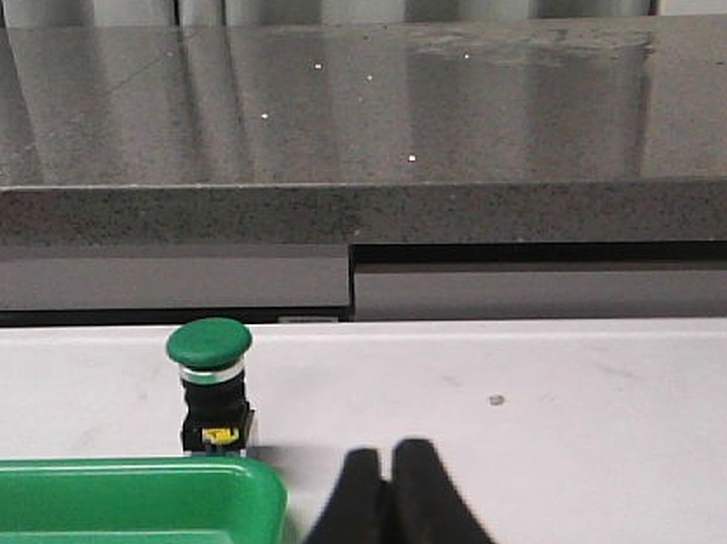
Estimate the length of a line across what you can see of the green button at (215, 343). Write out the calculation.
True span: about 3.8 cm
Edge pixels: (166, 343), (250, 343)
Span in the image = 250 - 166 = 84 px
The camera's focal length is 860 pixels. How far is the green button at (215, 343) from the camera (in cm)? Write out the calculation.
Depth = focal length * true span / span in the image = 860 * 3.8 / 84 = 38.9 cm
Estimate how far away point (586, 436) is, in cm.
44.6
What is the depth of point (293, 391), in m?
0.492
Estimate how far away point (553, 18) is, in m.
1.157
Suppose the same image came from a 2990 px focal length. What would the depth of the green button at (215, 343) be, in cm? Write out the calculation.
Depth = focal length * true span / span in the image = 2990 * 3.8 / 84 = 135.3 cm
